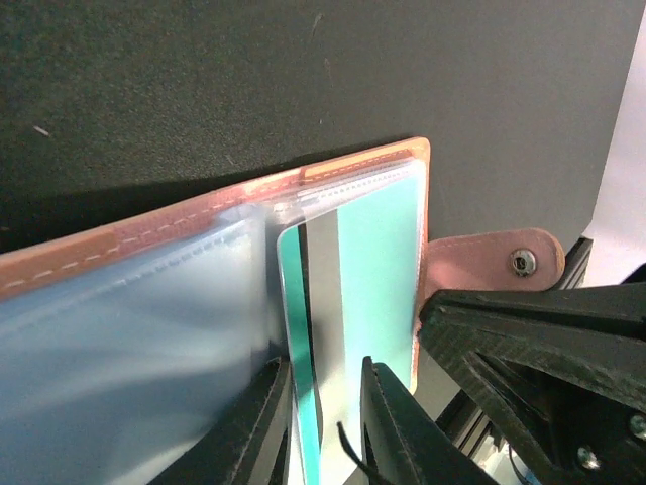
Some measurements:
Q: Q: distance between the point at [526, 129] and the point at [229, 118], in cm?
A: 19.1 cm
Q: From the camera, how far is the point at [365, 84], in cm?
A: 9.9 cm
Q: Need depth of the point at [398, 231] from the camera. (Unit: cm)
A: 11.3 cm
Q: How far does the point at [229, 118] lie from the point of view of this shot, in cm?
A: 7.2 cm
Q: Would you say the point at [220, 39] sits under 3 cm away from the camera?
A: no
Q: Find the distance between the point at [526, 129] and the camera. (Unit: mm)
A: 211 mm
